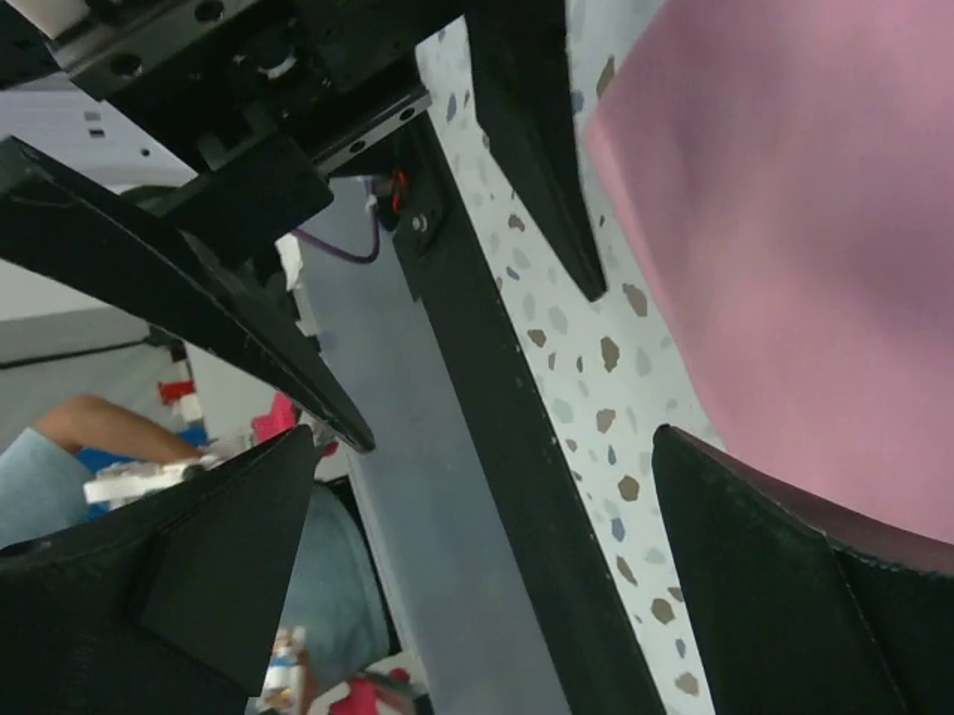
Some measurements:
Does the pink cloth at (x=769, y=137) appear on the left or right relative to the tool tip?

Hmm, right.

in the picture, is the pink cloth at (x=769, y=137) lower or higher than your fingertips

The pink cloth at (x=769, y=137) is higher in the picture.

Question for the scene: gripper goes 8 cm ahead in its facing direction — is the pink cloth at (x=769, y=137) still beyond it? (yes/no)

Yes.

